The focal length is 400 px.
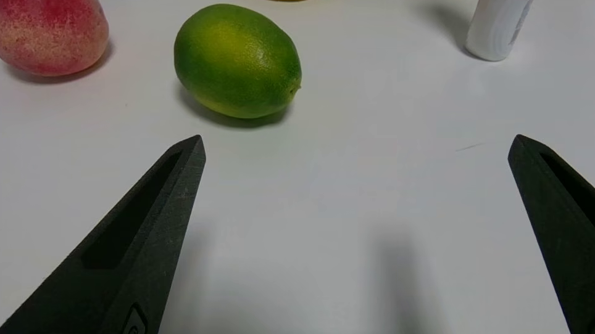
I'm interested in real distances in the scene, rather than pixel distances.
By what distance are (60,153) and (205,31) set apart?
11.1 cm

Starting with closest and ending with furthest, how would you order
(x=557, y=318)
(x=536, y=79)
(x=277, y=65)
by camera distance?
(x=557, y=318) → (x=277, y=65) → (x=536, y=79)

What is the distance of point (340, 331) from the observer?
0.555 feet

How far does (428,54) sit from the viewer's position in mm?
325

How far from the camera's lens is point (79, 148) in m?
0.243

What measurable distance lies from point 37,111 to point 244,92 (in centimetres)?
14.1

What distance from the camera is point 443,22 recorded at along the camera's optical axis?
0.366m

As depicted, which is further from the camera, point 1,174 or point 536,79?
point 536,79

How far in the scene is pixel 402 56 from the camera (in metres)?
0.322

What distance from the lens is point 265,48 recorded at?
0.224 m

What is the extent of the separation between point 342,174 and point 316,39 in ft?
0.504

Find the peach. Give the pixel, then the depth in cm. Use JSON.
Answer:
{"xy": [39, 12], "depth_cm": 25.2}

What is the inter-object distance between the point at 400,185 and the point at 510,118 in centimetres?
10.7

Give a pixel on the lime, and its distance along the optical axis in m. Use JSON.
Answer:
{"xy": [237, 61], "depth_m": 0.222}

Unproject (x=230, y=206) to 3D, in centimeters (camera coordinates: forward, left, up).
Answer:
(21.5, 3.5, -2.1)

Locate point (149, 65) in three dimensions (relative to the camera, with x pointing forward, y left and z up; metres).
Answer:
(0.305, 0.109, 0.076)

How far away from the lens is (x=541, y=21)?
1.226 ft

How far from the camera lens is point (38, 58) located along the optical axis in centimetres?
26.3

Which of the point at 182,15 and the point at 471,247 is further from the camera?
the point at 182,15
